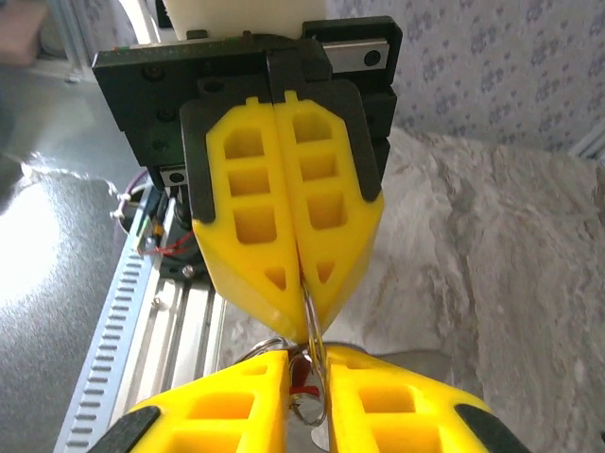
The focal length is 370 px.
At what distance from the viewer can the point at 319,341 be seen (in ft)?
0.29

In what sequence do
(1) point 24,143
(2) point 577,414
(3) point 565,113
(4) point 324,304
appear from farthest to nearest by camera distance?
1. (3) point 565,113
2. (1) point 24,143
3. (2) point 577,414
4. (4) point 324,304

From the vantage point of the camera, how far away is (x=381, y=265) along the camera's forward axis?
50.1 centimetres

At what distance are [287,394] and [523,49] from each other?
0.75 m

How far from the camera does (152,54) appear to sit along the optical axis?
110mm

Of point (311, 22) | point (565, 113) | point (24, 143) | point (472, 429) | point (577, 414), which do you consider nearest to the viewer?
point (472, 429)

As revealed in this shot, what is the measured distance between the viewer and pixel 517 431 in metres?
0.40

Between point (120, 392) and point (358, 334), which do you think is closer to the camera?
point (120, 392)

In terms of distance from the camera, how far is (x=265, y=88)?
110 millimetres

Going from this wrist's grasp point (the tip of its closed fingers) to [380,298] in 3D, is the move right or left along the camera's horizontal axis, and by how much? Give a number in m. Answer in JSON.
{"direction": "right", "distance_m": 0.097}

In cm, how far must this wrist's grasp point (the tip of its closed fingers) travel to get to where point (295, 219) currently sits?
3.7

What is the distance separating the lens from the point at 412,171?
62.7 cm

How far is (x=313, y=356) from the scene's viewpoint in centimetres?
9.0

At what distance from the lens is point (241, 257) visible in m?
0.09

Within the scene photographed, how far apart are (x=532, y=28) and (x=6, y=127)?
828mm

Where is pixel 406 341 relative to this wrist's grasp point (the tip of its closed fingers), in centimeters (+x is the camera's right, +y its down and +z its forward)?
(12.3, 10.3, 35.0)

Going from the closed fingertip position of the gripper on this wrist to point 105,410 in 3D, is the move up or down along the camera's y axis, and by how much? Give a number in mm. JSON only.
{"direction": "down", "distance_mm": 139}

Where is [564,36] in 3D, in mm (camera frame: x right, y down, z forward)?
(439, -321, 614)

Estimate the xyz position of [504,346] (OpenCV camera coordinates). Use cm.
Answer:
(25.3, 15.2, 46.2)

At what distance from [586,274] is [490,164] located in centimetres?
24.0

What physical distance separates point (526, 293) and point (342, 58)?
514 mm

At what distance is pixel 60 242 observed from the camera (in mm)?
437

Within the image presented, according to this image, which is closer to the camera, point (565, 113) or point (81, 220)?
point (81, 220)

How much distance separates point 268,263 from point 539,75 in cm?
78.6

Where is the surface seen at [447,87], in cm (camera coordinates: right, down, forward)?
(27.1, -26.3, 69.1)

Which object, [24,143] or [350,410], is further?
[24,143]

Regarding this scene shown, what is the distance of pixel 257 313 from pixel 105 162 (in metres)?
0.51
